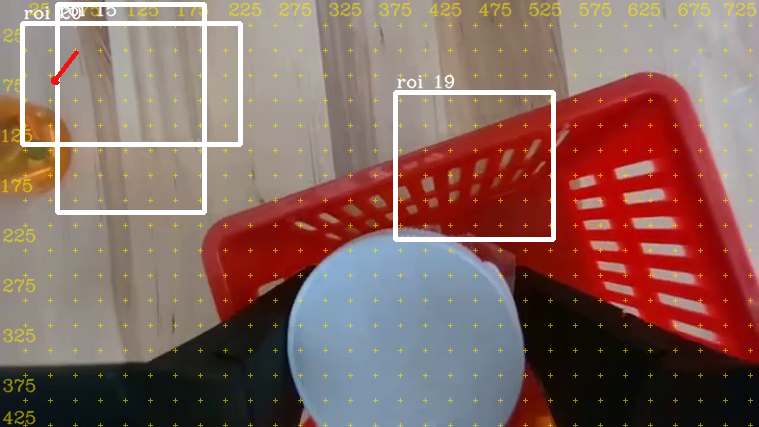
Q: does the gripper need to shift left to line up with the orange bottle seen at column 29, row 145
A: yes
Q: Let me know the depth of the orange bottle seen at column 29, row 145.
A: 14.8 centimetres
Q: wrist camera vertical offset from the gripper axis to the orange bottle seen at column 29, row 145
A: up: 2.9 centimetres
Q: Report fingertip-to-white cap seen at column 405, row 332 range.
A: 4.0 centimetres
